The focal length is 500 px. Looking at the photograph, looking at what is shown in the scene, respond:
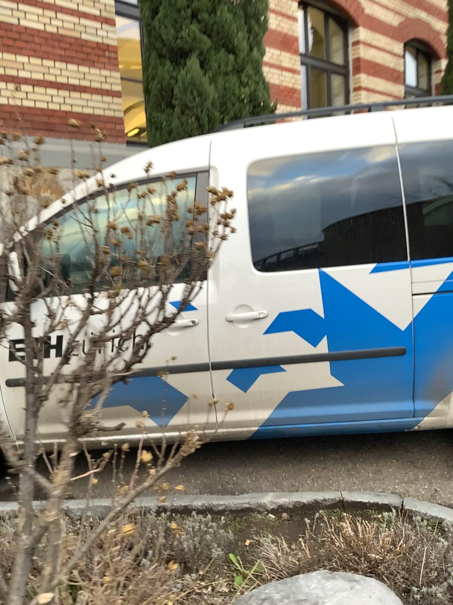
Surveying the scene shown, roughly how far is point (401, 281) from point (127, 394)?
52.4 inches

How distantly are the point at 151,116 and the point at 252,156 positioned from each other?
2591 mm

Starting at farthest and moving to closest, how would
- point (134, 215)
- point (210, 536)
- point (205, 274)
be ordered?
point (210, 536), point (134, 215), point (205, 274)

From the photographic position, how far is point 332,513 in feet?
6.89

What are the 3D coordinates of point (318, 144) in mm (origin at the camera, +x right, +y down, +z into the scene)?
(436, -710, 2352)

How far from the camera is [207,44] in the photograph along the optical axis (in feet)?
14.3

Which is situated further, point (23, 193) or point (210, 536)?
point (210, 536)

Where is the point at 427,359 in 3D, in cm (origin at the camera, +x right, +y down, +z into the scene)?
(94, 29, 233)

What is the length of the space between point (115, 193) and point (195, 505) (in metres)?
1.35

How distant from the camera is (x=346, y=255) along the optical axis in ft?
7.54

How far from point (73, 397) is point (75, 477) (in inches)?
7.4

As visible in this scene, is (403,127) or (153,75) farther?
(153,75)

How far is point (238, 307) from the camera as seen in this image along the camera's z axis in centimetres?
232

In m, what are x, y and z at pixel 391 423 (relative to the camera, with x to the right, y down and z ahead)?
(0.80, 0.61, 2.41)

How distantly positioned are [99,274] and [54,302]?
431 millimetres

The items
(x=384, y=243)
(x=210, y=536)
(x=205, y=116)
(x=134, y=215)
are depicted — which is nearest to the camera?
(x=134, y=215)

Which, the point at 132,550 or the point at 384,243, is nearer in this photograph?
the point at 132,550

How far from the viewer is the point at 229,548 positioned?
1806 mm

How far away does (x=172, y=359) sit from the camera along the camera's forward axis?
2355 mm

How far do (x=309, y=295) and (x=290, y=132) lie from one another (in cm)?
78

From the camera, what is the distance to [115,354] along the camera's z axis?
109cm

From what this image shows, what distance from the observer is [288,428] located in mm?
2406

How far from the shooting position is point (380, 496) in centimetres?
223
